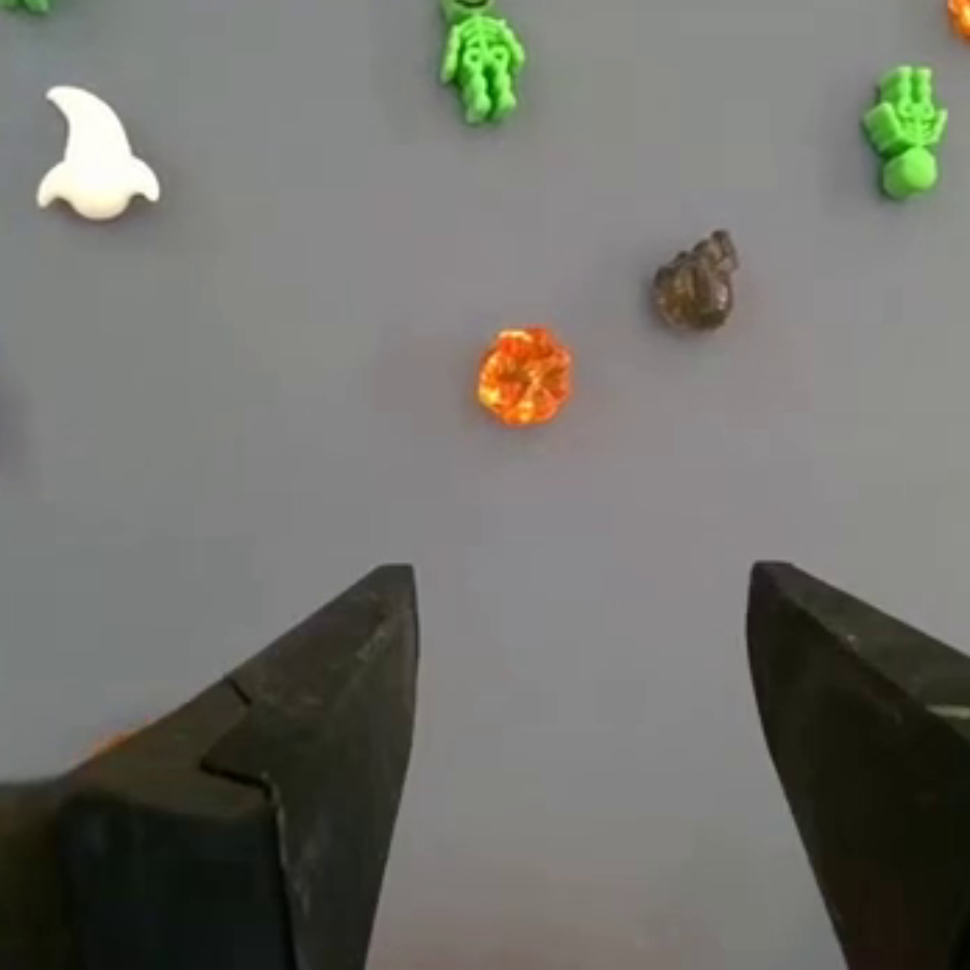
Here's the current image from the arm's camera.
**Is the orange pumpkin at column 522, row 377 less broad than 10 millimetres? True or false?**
False

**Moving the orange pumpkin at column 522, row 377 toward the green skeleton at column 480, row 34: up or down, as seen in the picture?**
Up

